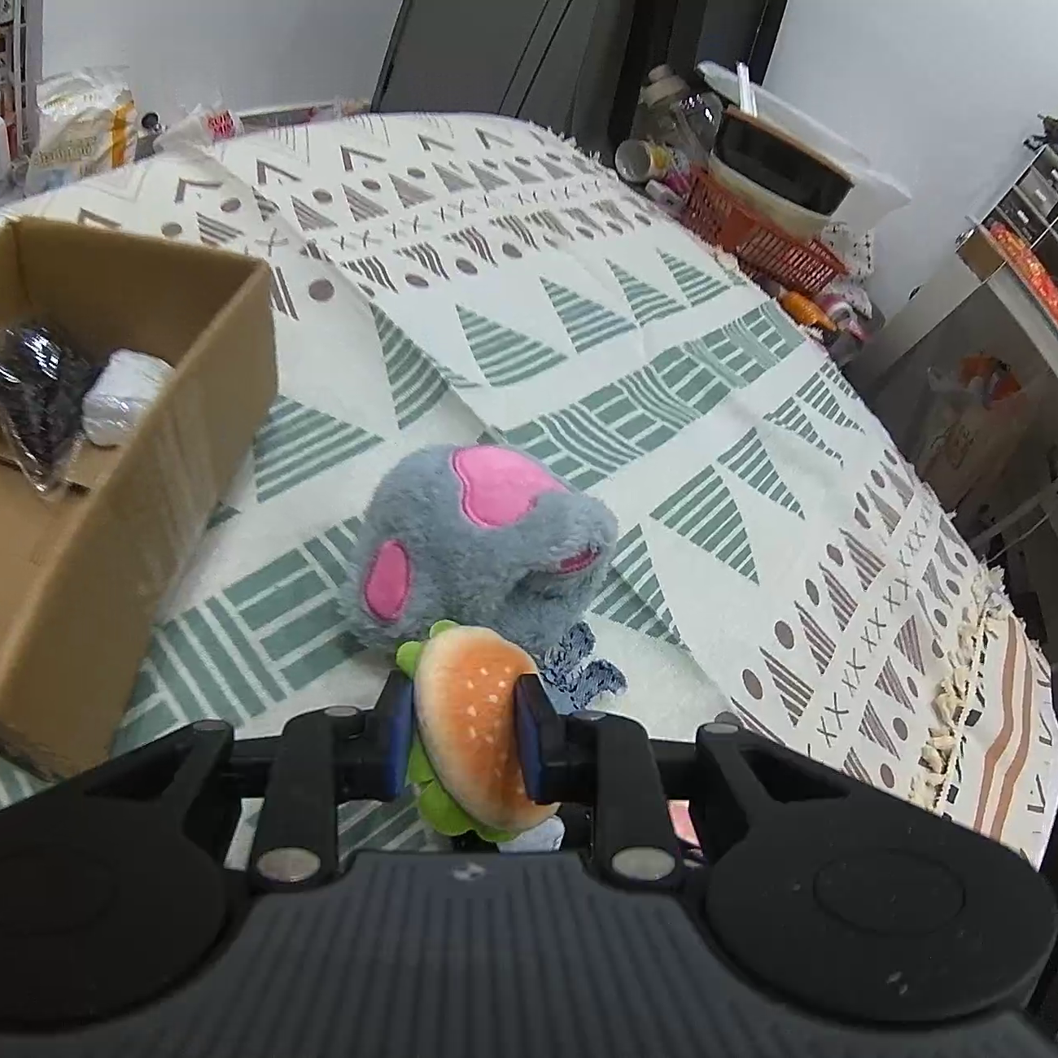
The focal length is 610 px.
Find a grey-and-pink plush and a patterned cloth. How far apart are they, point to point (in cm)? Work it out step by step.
Grey-and-pink plush: at (473, 553), depth ≈ 19.6 cm
Patterned cloth: at (636, 390), depth ≈ 38.3 cm
Offset in the image plane ≈ 15.3 cm
Depth offset = 38.3 - 19.6 = 18.7 cm
Total distance = √(offset in the image plane² + depth offset²) = √(15.3² + 18.7²) = 24.2 cm
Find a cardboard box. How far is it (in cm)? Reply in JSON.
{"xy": [25, 504], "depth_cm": 22.7}
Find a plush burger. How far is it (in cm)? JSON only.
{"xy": [478, 732], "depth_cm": 13.2}
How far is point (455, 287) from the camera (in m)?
0.390
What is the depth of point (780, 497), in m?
0.365
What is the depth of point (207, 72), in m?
0.975
